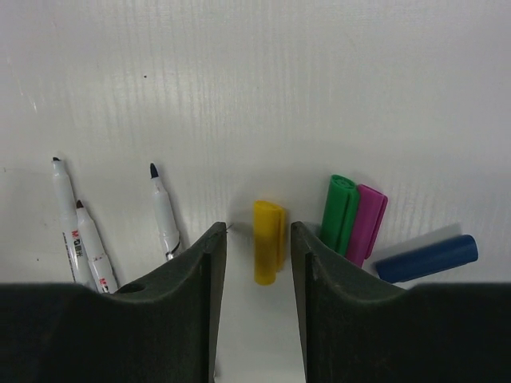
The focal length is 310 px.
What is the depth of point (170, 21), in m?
0.132
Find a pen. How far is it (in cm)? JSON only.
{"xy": [98, 258], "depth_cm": 17.0}
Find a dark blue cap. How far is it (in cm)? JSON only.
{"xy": [451, 253], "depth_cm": 13.3}
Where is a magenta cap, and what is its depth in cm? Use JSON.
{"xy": [371, 205], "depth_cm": 13.2}
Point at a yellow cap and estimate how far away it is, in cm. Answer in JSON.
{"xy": [268, 215], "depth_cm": 14.3}
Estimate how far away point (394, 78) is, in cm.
12.4
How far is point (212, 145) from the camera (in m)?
0.144
